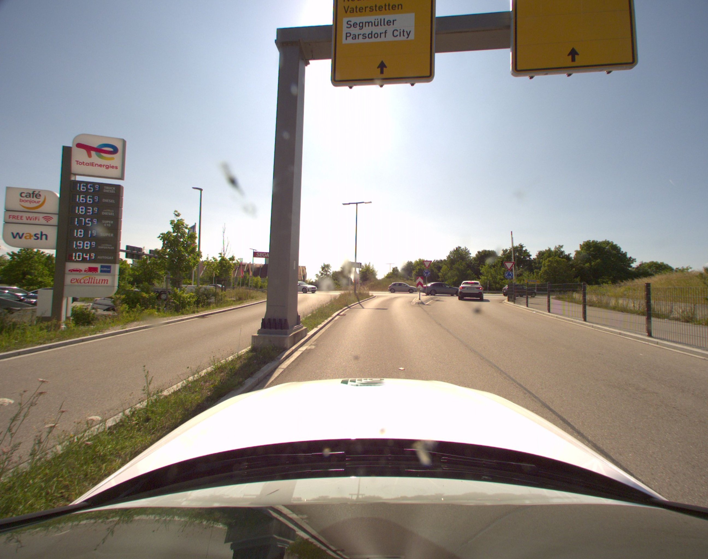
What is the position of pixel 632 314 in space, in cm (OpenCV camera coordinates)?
(1277, 168, 1238)

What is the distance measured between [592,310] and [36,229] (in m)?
23.3

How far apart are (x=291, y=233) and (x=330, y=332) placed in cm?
306

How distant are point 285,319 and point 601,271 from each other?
78.3 metres

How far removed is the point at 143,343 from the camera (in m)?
6.08

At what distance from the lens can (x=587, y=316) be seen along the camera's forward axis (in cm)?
1110

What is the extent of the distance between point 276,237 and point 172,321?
5815mm

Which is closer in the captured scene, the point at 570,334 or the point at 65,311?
the point at 570,334

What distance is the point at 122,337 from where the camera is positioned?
666 centimetres

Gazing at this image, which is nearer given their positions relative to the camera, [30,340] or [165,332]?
[30,340]

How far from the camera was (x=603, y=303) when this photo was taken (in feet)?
52.1

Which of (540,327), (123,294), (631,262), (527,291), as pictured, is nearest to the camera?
(540,327)

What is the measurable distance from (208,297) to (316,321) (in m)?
11.1

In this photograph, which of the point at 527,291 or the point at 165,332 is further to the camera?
the point at 527,291

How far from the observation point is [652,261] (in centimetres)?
6662

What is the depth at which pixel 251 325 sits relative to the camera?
864 cm

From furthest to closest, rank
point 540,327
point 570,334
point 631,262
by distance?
point 631,262
point 540,327
point 570,334

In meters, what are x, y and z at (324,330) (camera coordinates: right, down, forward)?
(-1.03, 1.55, 7.95)

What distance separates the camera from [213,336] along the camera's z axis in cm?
699

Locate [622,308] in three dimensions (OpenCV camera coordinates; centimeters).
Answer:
(1377, 158, 1384)

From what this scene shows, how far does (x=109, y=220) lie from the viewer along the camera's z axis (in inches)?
348

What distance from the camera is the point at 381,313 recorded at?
11.9 metres

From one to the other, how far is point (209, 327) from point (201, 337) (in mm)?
1442
